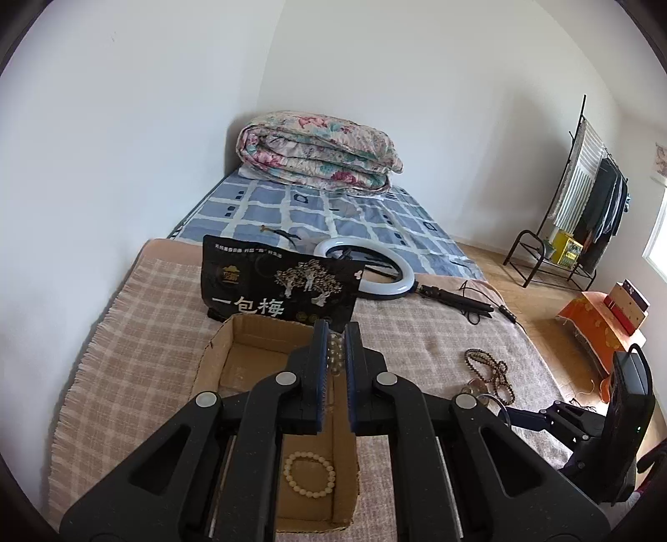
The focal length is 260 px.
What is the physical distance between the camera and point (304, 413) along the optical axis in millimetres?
68

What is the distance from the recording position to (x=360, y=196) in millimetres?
1166

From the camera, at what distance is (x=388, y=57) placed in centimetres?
116.1

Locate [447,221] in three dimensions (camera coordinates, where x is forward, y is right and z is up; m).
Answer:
(1.852, 0.880, 0.320)

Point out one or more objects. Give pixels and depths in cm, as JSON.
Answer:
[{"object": "cardboard box", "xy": [234, 367], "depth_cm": 31.2}]

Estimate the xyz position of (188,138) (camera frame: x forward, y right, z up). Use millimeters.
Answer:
(553, -395, 336)

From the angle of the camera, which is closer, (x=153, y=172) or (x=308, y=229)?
(x=153, y=172)

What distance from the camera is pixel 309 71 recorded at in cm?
118.4

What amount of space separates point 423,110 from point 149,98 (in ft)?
5.09

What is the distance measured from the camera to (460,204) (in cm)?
177.2

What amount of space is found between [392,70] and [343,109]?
1.352 feet

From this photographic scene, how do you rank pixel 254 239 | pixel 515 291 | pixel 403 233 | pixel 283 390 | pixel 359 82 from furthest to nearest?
pixel 515 291 > pixel 359 82 > pixel 403 233 > pixel 254 239 > pixel 283 390

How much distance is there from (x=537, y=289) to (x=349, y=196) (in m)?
1.79

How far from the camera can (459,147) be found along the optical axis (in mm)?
1519

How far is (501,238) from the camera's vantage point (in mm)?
1981

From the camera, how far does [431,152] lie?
1.54 metres

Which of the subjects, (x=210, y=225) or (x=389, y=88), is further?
(x=389, y=88)

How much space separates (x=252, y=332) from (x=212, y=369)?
8.6 centimetres
